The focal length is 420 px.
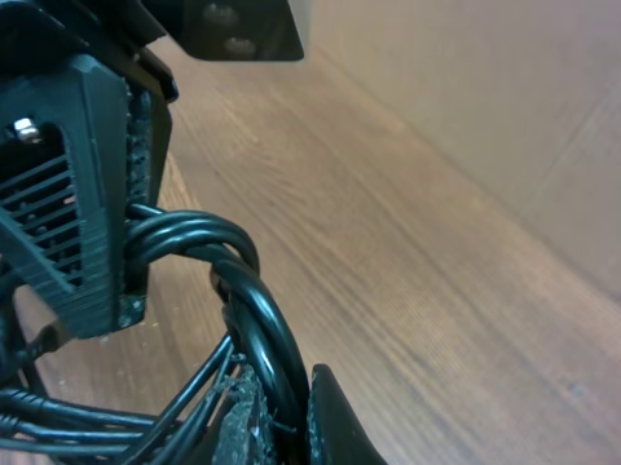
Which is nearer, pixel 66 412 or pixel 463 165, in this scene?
pixel 66 412

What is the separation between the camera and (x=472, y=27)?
0.554 meters

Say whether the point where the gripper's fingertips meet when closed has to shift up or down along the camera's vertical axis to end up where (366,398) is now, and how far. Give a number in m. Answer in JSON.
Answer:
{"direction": "down", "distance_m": 0.102}

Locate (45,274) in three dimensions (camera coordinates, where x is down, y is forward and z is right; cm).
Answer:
(1.3, 12.2, -7.9)

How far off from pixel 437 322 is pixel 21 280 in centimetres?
36.2

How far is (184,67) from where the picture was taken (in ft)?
2.352

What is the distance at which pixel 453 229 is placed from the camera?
20.35 inches

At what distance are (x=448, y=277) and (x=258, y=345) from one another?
39.7cm

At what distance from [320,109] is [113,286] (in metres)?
0.604

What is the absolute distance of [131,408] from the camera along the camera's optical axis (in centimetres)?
31.1

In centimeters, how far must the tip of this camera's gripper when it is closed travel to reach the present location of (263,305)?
2.1

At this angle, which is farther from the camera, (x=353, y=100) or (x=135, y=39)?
(x=353, y=100)

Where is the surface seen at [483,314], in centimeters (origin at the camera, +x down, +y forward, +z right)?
(8.3, 42.9, 17.5)

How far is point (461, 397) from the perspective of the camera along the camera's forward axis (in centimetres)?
36.1

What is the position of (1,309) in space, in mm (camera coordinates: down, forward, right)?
(26, 138, -104)

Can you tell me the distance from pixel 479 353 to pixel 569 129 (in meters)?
0.280

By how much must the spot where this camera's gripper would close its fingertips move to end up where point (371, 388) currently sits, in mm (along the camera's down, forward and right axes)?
(97, 259, 54)

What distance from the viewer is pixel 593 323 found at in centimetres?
44.4

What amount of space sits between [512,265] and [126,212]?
1.517 ft

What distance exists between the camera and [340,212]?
508mm

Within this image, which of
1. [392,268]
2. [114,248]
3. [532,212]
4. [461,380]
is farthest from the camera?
[532,212]

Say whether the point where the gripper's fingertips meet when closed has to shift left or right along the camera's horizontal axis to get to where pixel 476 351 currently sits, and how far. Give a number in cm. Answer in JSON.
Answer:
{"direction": "right", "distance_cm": 15.8}

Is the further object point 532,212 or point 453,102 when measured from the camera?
point 453,102

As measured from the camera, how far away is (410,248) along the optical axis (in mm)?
483

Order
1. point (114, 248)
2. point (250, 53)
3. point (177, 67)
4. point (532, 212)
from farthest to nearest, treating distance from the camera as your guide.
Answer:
1. point (177, 67)
2. point (532, 212)
3. point (250, 53)
4. point (114, 248)

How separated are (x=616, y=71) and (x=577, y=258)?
20.8cm

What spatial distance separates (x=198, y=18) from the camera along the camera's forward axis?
0.128m
